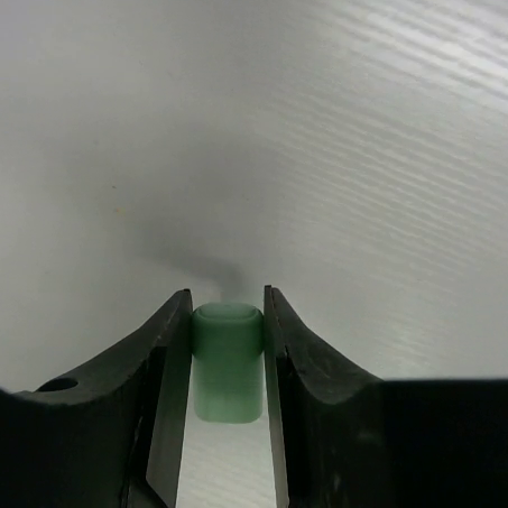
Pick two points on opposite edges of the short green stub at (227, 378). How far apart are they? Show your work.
Physical size ≈ 3.8 cm
Opposite edges: (227, 303), (227, 422)
Size in the image = 422 − 303 = 119 px
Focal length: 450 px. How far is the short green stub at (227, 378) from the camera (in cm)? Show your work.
Depth = focal length × physical size / size in the image = 450 × 3.8 / 119 = 14.4 cm
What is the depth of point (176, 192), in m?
0.17
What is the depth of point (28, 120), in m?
0.17
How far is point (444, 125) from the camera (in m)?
0.16
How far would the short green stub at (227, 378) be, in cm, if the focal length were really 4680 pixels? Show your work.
Depth = focal length × physical size / size in the image = 4680 × 3.8 / 119 = 149.4 cm
